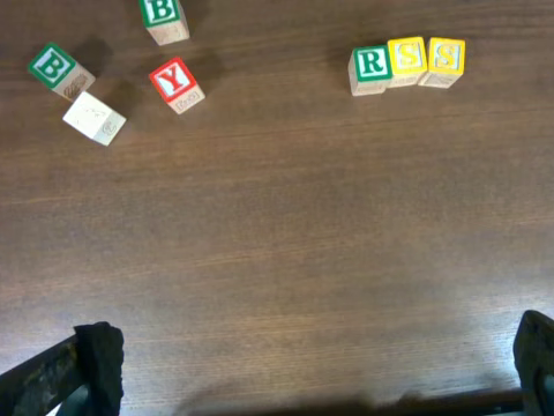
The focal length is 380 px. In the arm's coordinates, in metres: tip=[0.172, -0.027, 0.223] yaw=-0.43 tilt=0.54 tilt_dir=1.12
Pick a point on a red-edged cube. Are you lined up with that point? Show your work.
Red-edged cube: pixel (172, 79)
Spot straight below the gripper: (302, 268)
Gap right in the image ≈ -0.110 m
Gap up in the image ≈ 0.155 m
Image right, in the arm's axes = (cos(yaw), sin(yaw)) = (cos(-0.43), sin(-0.43)) = (0.909, -0.417)
Image up, in the arm's axes = (-sin(yaw), cos(yaw)) = (0.417, 0.909)
Move = gap right * image right + gap up * image up = -0.110 * (0.909, -0.417) + 0.155 * (0.417, 0.909) = (-0.035, 0.187) m
Target = tip + move = (0.172, -0.027) + (-0.035, 0.187) = (0.137, 0.160) m
Distance to move = sqrt((-0.035)^2 + 0.187^2) = 0.190 m
Lined up (within 0.02 m)? 0.190 >= 0.02, so no
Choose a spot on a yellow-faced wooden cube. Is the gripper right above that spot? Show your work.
Yellow-faced wooden cube: pixel (447, 50)
Spot straight below the gripper: (302, 268)
Gap right in the image ≈ 0.119 m
Gap up in the image ≈ 0.186 m
Image right, in the arm's axes = (cos(yaw), sin(yaw)) = (cos(-0.43), sin(-0.43)) = (0.909, -0.417)
Image up, in the arm's axes = (-sin(yaw), cos(yaw)) = (0.417, 0.909)
Move = gap right * image right + gap up * image up = 0.119 * (0.909, -0.417) + 0.186 * (0.417, 0.909) = (0.186, 0.119) m
Target = tip + move = (0.172, -0.027) + (0.186, 0.119) = (0.358, 0.092) m
Distance to move = sqrt(0.186^2 + 0.119^2) = 0.221 m
Lined up (within 0.02 m)? 0.221 >= 0.02, so no
